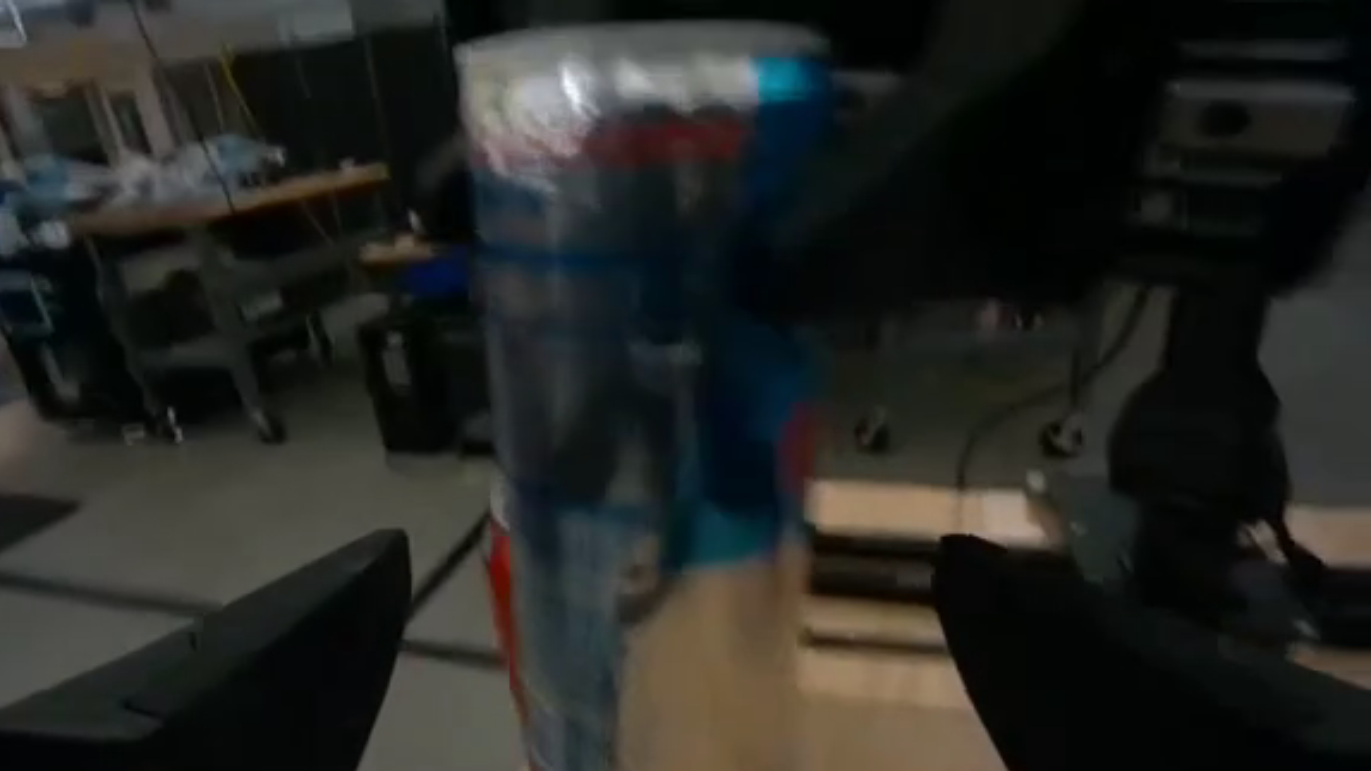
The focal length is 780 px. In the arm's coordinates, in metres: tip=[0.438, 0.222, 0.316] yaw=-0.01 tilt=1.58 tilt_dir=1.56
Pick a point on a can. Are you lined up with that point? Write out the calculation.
Can: at (642, 432)
Where the gripper would land if lowered straight down: (682, 573)
Error right in the picture ≈ -0.003 m
Error up in the picture ≈ 0.000 m
Picture right, in the arm's axes = (cos(yaw), sin(yaw)) = (cos(-0.01), sin(-0.01)) = (1.000, -0.010)
Picture up, in the arm's axes = (-sin(yaw), cos(yaw)) = (0.010, 1.000)
Move = error right × picture right + error up × picture up = -0.003 × (1.000, -0.010) + 0.000 × (0.010, 1.000) = (-0.003, 0.000) m
Target = tip + move = (0.438, 0.222) + (-0.003, 0.000) = (0.435, 0.222) m
Distance to move = √((-0.003)² + 0.000²) = 0.003 m
Lined up (within 0.02 m)? 0.003 < 0.02, so yes
